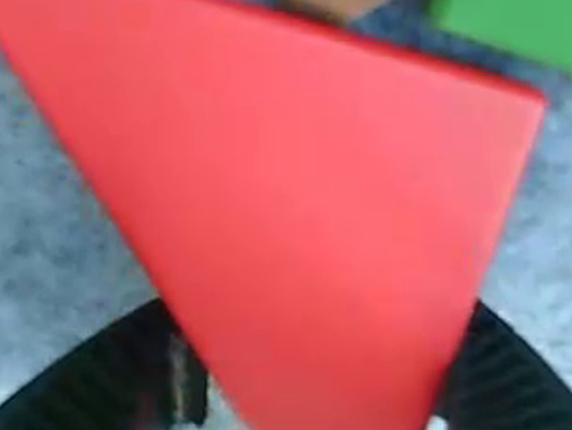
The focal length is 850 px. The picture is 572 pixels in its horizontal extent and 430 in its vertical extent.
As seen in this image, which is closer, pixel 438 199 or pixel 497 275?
pixel 438 199

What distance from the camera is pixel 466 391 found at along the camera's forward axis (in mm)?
103

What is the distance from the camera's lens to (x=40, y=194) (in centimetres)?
12.6

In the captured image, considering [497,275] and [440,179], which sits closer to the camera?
[440,179]

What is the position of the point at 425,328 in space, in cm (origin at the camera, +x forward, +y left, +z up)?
(10.8, -1.7, -1.4)

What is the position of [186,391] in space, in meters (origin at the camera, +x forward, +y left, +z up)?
(0.118, 0.014, -0.024)

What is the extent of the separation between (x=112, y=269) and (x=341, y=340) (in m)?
0.04

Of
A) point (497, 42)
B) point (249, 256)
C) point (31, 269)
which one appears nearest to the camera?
point (497, 42)

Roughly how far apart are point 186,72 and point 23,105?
0.03 m

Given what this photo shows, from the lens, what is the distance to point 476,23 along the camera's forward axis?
8.6 cm

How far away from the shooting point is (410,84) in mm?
93

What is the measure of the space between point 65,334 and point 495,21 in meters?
0.10

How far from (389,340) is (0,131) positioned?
6.1cm

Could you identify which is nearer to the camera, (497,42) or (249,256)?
(497,42)

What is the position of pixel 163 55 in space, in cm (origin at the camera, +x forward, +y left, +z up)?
(9.3, 1.4, 1.8)

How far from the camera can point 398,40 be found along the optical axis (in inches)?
3.90

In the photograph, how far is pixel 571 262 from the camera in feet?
0.39

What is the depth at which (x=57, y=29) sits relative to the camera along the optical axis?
9.3 cm

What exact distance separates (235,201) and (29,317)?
61 mm

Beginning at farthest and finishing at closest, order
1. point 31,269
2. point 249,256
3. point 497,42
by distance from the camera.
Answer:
point 31,269 > point 249,256 > point 497,42

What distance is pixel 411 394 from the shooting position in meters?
0.12

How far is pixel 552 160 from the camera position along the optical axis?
0.11 meters
